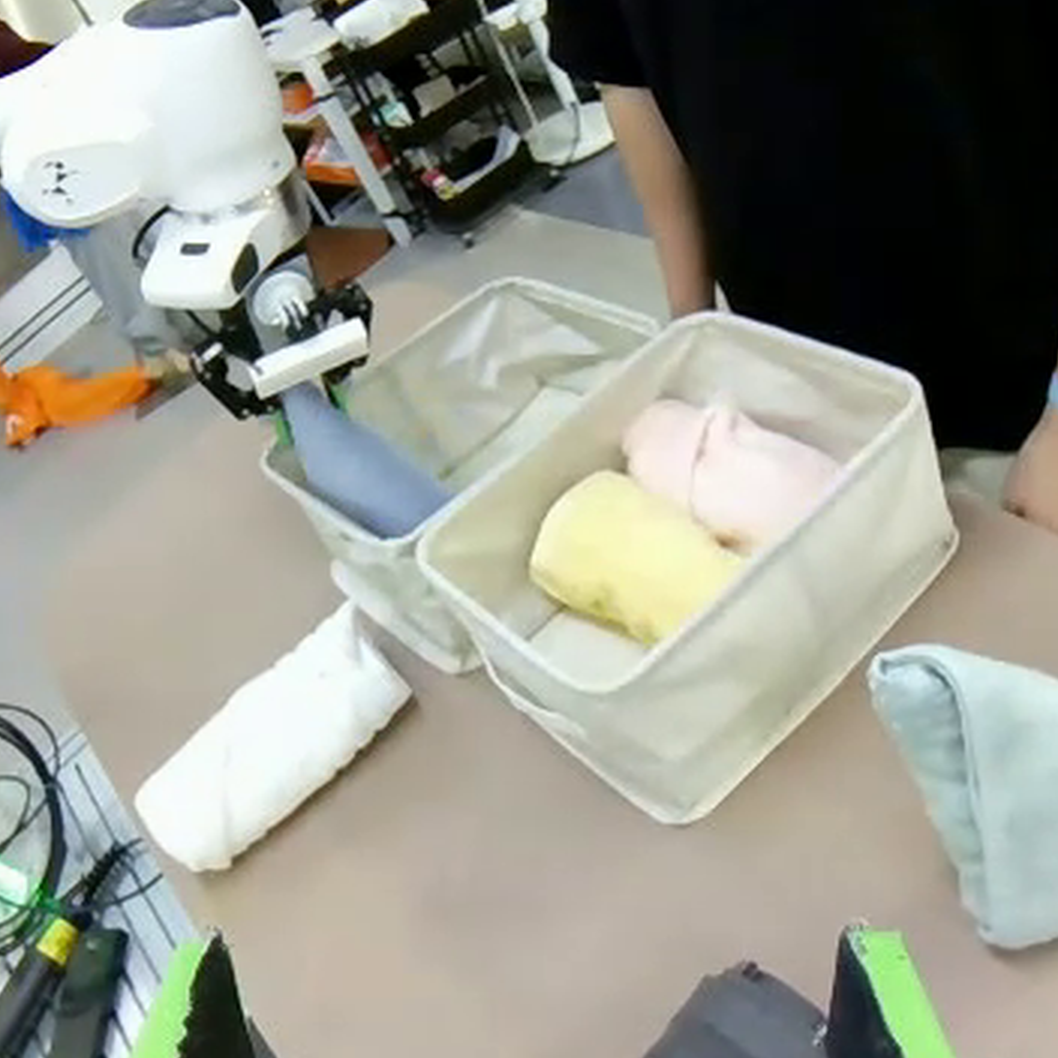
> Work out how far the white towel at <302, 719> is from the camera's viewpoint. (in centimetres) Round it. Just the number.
75
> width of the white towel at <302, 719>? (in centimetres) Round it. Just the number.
9
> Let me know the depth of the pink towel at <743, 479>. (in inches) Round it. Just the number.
28
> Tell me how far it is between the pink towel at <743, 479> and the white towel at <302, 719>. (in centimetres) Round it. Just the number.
34
